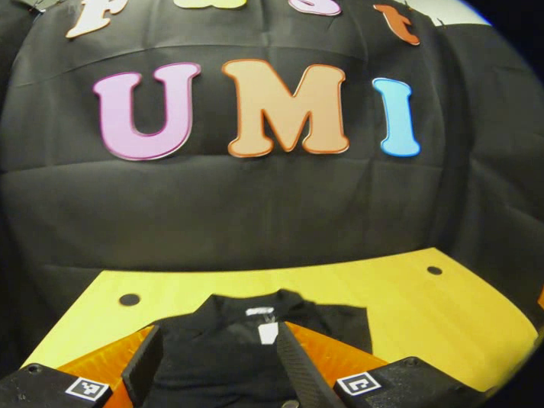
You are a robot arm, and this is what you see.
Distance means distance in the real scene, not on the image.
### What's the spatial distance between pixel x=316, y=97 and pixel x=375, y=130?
21.9 cm.

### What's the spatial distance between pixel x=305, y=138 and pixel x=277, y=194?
18.5 cm.

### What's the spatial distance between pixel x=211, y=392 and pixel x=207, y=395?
0.8 cm.

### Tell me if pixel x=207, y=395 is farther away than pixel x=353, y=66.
No.

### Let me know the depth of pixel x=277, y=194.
63.9 cm.

